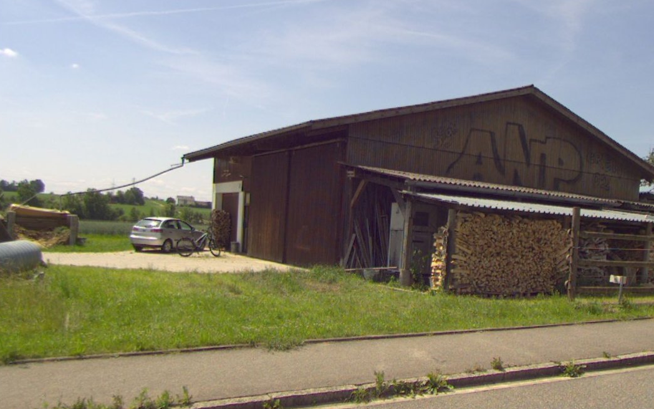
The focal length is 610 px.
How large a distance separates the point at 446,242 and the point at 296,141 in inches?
367

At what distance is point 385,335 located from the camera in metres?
7.76

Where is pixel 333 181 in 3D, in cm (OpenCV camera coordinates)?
(23, -69, 1997)

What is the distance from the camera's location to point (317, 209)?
20764 mm

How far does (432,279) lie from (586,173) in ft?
43.7

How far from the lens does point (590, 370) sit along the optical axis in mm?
6846

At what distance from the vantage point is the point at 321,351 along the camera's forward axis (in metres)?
6.79

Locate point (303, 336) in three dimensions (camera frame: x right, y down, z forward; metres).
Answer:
(-0.27, 1.53, 7.40)

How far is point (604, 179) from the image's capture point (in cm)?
2566

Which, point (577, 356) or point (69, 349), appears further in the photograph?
point (577, 356)

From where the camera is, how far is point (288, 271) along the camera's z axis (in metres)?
14.9

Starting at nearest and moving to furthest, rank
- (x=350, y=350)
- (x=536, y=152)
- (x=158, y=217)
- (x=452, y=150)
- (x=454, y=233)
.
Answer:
(x=350, y=350)
(x=454, y=233)
(x=452, y=150)
(x=536, y=152)
(x=158, y=217)

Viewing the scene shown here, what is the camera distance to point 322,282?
14951 millimetres

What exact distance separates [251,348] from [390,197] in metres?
11.7

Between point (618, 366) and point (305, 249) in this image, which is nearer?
point (618, 366)

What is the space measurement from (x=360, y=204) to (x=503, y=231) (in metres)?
5.98

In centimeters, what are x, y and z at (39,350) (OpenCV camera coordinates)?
(-283, 139, 624)

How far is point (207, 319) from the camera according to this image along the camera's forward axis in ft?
26.4

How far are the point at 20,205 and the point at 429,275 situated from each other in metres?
20.3

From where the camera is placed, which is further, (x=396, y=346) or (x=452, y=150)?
(x=452, y=150)

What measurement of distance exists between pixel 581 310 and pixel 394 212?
8346mm

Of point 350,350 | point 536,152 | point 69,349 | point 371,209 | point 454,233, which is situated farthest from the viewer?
point 536,152

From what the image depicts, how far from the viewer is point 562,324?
900 centimetres
